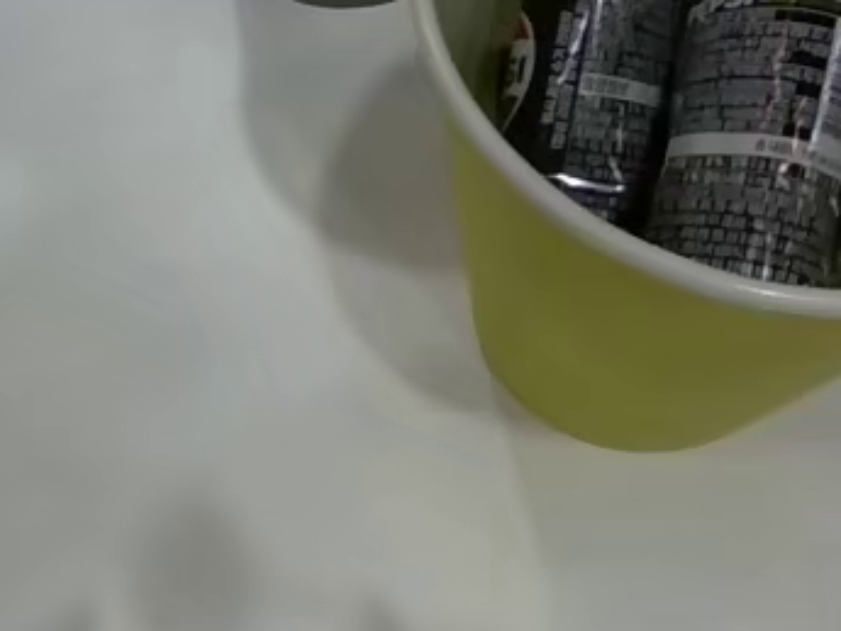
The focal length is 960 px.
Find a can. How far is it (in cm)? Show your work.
Position in the image: (586, 79)
Endpoints: (513, 41), (671, 70)
Apparent size = sqrt((671 - 513)^2 + (70 - 41)^2) = 161 px
Real size: about 4.9 cm
Depth = focal length * real size / apparent size = 960 * 4.9 / 161 = 29.2 cm
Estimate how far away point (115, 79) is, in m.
0.530
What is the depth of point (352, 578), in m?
0.434
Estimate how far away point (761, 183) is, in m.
0.263
